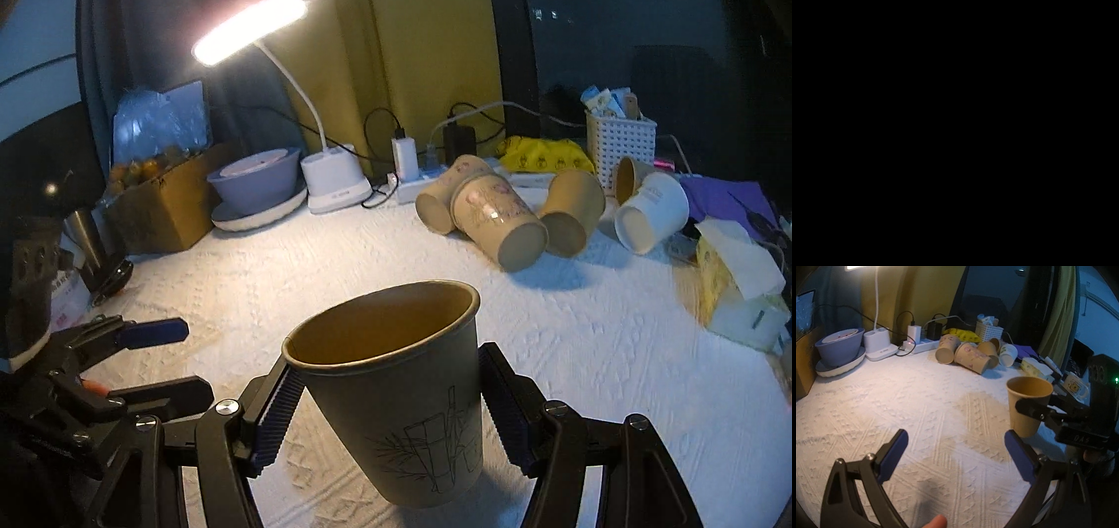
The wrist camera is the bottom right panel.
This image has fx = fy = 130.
[request] depth of the spot at (1055,378)
(in mm) Digits only.
[reply] 449
[request] depth of the plate seen at (853,366)
(in mm) Digits only.
[reply] 231
[request] depth of the spot at (1001,379)
(in mm) Digits only.
[reply] 344
[request] depth of the spot at (853,422)
(in mm) Digits only.
[reply] 145
[request] depth of the spot at (913,335)
(in mm) Digits only.
[reply] 354
[request] depth of the spot at (1036,390)
(in mm) Digits only.
[reply] 190
